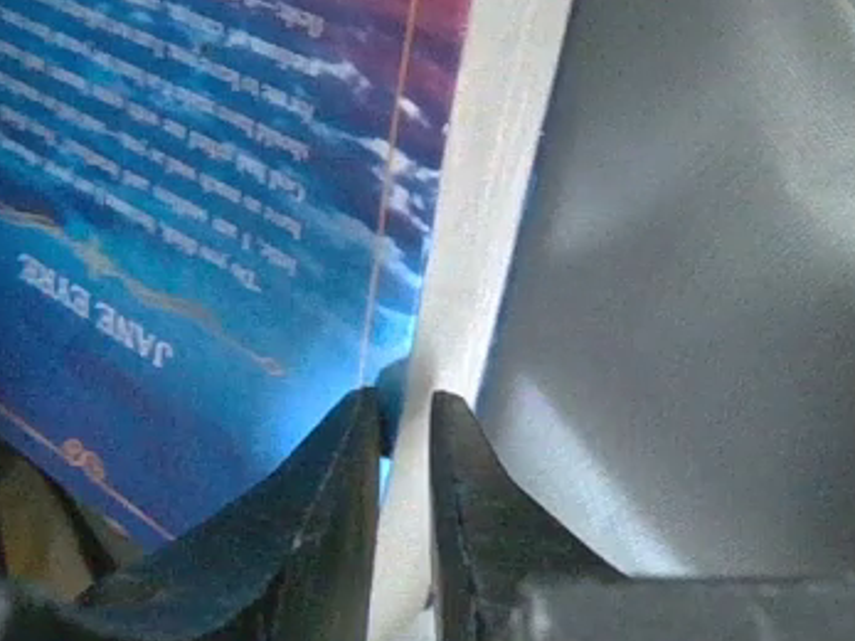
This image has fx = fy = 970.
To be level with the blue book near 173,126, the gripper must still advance 3.5 centimeters.
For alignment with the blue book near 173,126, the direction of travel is left.
